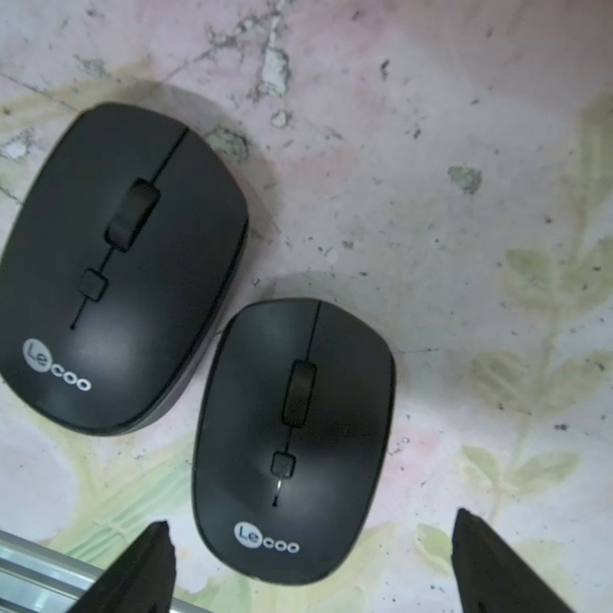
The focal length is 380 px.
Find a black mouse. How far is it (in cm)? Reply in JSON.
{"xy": [122, 253], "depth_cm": 9.5}
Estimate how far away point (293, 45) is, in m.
0.098
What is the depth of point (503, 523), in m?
0.139
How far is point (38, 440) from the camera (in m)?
0.156
